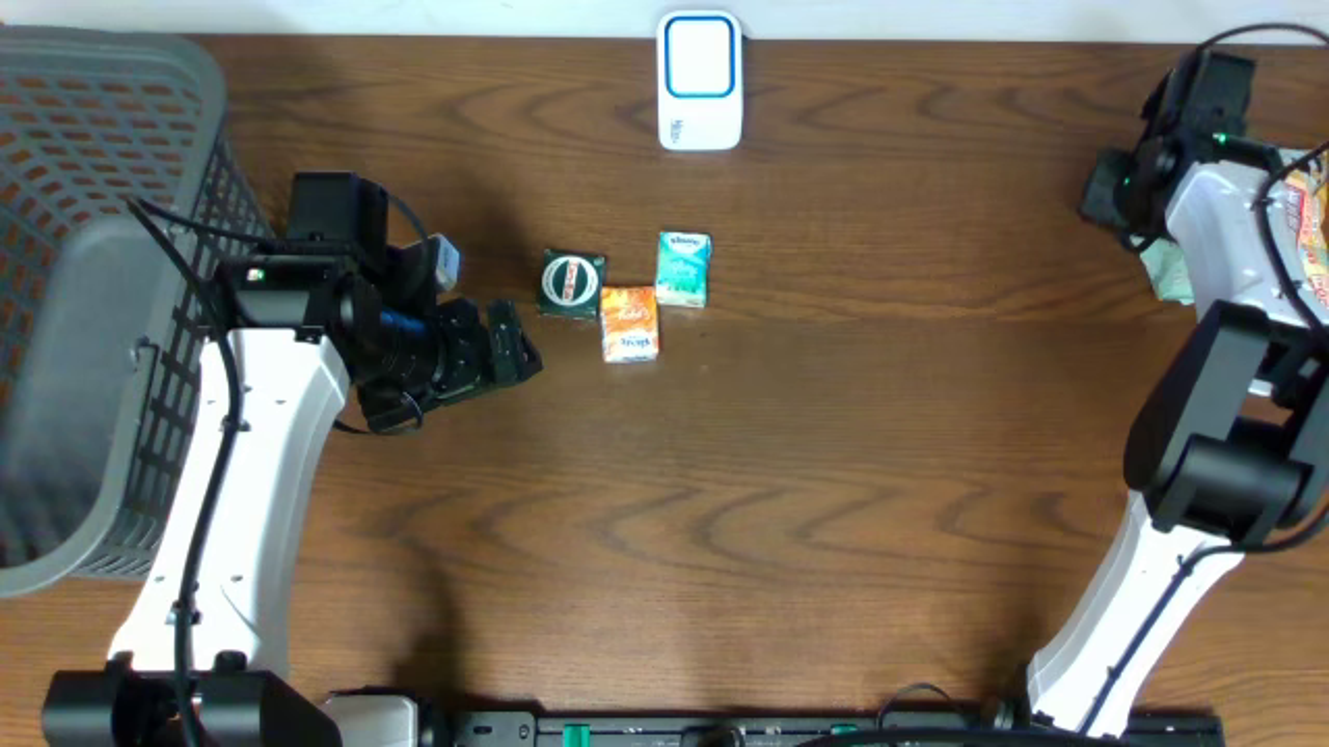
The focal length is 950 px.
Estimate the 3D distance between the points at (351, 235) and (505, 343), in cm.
13.8
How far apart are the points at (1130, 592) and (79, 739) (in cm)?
58.1
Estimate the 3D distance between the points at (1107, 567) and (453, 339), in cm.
47.6
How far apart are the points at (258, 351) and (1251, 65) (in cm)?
73.2
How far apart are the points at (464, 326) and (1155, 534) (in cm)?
47.1
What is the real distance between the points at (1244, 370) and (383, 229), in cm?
52.4
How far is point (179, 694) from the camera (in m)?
0.427
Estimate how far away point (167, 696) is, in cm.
43.0
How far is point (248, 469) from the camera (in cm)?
45.4
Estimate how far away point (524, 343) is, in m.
0.732
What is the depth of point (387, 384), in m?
0.641
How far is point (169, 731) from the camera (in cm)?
45.1
